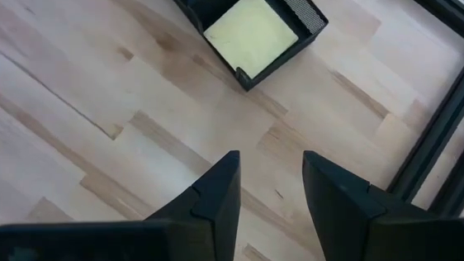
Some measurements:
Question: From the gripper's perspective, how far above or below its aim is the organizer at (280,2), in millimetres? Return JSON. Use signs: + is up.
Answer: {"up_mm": 70}

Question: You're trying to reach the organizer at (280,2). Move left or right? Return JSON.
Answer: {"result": "right"}

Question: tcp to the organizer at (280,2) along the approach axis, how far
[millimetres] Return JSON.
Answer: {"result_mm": 246}

